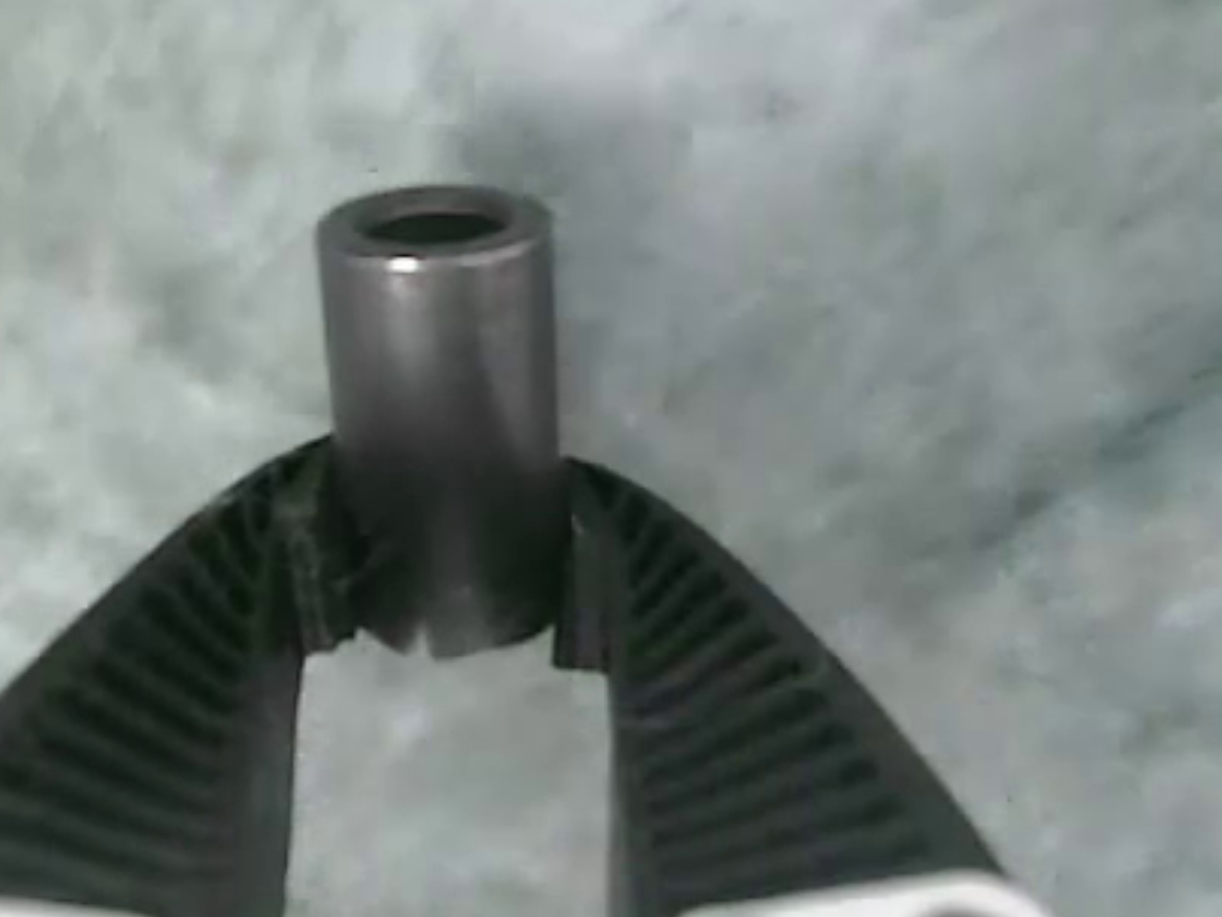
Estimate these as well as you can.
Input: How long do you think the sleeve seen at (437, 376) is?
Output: approx. 3.8 centimetres
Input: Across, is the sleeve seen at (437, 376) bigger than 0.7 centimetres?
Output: yes
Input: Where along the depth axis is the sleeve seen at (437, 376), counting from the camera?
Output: approx. 10.3 centimetres
